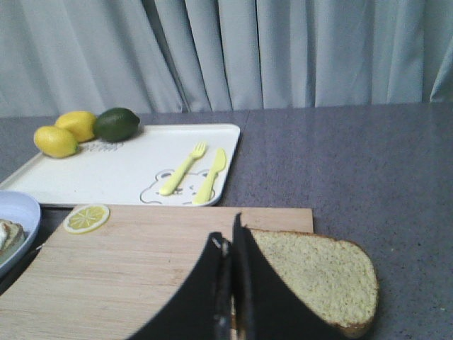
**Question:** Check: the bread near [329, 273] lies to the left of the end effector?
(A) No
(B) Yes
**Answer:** A

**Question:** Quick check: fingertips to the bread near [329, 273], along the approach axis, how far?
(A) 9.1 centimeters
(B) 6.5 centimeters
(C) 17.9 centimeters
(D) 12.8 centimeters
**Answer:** C

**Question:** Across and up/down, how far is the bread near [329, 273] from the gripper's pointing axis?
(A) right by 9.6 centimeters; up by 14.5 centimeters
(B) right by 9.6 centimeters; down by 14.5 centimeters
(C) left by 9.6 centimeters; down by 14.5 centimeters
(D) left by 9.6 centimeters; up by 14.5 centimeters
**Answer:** B

